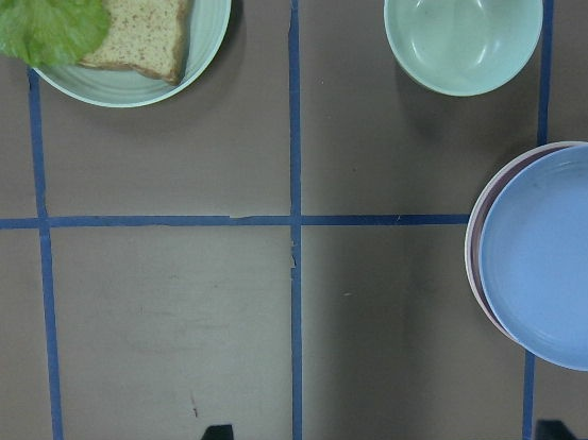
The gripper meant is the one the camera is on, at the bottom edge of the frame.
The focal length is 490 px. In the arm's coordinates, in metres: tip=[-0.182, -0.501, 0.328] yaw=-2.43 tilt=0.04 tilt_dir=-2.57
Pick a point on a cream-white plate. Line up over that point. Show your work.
Cream-white plate: pixel (114, 89)
Spot straight below the gripper: (342, 277)
Error right in the picture ≈ -0.208 m
Error up in the picture ≈ 0.180 m
Picture right, in the arm's axes = (cos(yaw), sin(yaw)) = (cos(-2.43), sin(-2.43)) = (-0.757, -0.653)
Picture up, in the arm's axes = (-sin(yaw), cos(yaw)) = (0.653, -0.757)
Move = error right × picture right + error up × picture up = -0.208 × (-0.757, -0.653) + 0.180 × (0.653, -0.757) = (0.275, 0.000) m
Target = tip + move = (-0.182, -0.501) + (0.275, 0.000) = (0.093, -0.501) m
Distance to move = √(0.275² + 0.000²) = 0.275 m
Lined up to begin with (within 0.02 m)? 0.275 ≥ 0.02, so no
